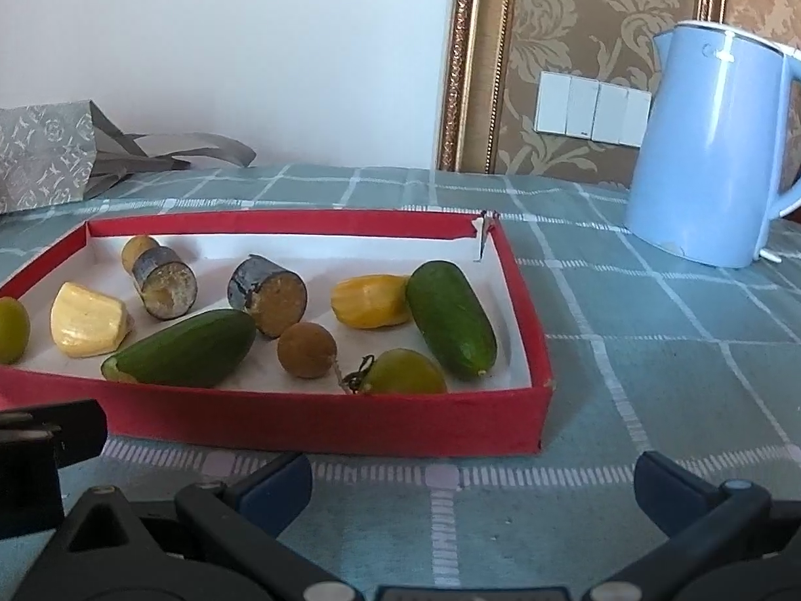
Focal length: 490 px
Q: One person says the yellow fruit at (365, 300) is left of the blue kettle in the camera view; another says right. Which word did the correct person use: left or right?
A: Left.
Q: Shooting from very close at one fixed distance, which of the yellow fruit at (365, 300) or the blue kettle would need fewer photos stitched together to cover all of it?
A: The yellow fruit.
Q: If y grows downward from the top of the photo, does the yellow fruit at (365, 300) have a bigger y than the blue kettle?
A: Yes.
Q: Leave the rightmost of the two items and take the other. Which one gets taken, the yellow fruit at (365, 300) or the blue kettle?
A: The yellow fruit.
Q: Suppose a laser rangefinder on the camera measures both. Which reflection returns later, the blue kettle or the yellow fruit at (365, 300)?
A: The blue kettle.
Q: If a gradient fades the image to black at its bottom edge, which of the yellow fruit at (365, 300) or the blue kettle would be dimmed more?
A: The yellow fruit.
